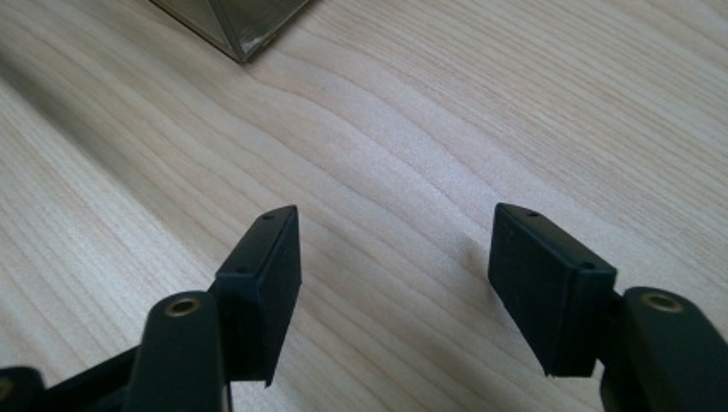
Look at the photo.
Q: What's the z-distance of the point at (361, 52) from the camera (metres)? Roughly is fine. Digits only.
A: 0.14
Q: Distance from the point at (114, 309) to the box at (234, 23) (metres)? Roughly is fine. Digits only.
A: 0.09
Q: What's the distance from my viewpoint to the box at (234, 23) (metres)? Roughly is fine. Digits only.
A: 0.12
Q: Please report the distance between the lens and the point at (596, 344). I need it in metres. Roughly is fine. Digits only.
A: 0.07
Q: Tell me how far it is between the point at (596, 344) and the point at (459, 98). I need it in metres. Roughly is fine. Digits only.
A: 0.09
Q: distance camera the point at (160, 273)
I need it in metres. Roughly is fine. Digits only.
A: 0.11
